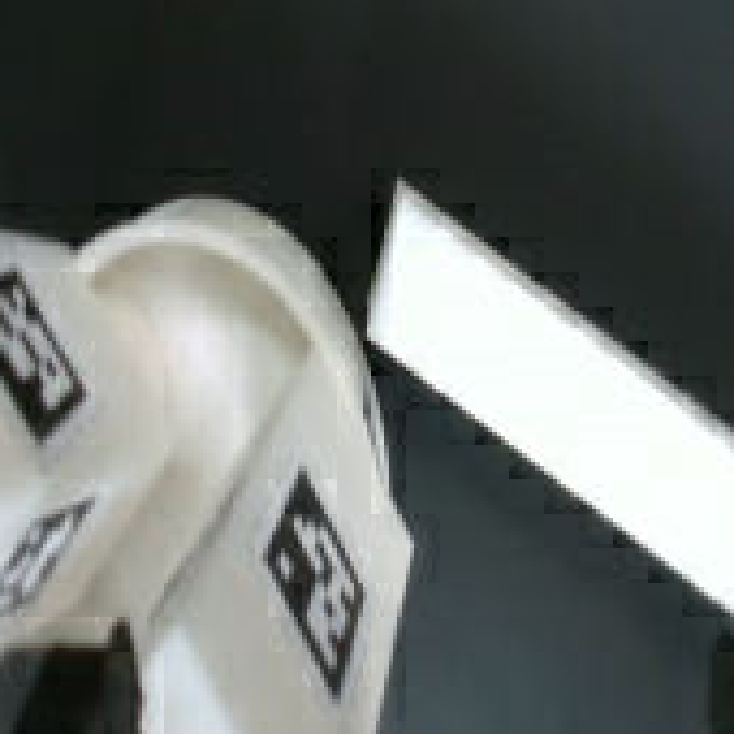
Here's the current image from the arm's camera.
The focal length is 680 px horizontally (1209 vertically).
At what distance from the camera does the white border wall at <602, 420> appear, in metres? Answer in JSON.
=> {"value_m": 0.158}
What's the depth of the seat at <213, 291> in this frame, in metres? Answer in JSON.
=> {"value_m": 0.177}
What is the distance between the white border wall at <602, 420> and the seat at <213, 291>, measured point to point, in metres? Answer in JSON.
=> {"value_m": 0.098}
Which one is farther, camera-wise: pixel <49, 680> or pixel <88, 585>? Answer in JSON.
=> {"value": "pixel <88, 585>"}
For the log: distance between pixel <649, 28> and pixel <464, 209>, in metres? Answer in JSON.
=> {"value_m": 0.054}
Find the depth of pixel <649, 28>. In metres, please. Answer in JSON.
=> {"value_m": 0.176}
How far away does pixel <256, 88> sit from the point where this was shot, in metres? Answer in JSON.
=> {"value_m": 0.180}
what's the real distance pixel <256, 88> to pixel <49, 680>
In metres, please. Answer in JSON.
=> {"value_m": 0.121}
